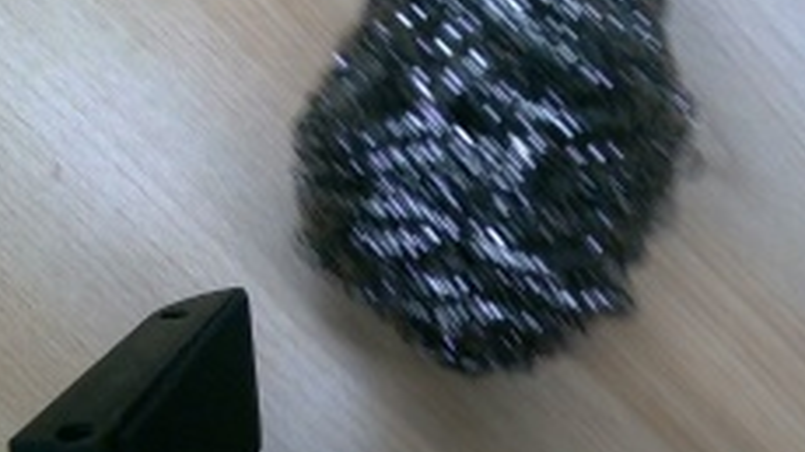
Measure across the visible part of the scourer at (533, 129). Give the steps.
Actual size ≈ 5.0 cm
Endpoints: (299, 129), (687, 129)
Size in pixels = 687 - 299 = 388 px
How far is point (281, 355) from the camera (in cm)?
13.6
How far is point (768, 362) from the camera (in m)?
0.134
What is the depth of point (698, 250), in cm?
13.1
